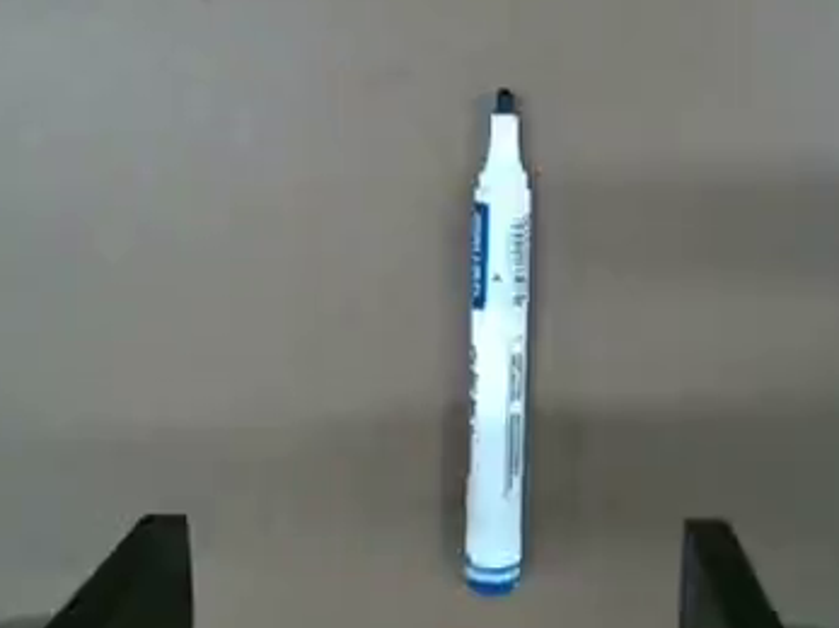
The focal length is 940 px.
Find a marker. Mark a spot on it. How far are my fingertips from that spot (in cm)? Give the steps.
Where the fingertips would meet: pixel (440, 542), depth ≈ 15.6 cm
Marker: pixel (499, 237), depth ≈ 25.3 cm
Ahead = object depth − fingertip depth = 25.3 − 15.6 = 9.7 cm
Right of the fingertips ≈ 1.1 cm
Down from the fingertips ≈ -5.1 cm
Straight-line distance = √(ahead² + right² + down²) = √(9.7² + 1.1² + (-5.1)²) = 11.0 cm
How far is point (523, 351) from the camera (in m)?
0.257
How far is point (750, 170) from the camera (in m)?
0.256
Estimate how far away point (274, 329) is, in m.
0.260
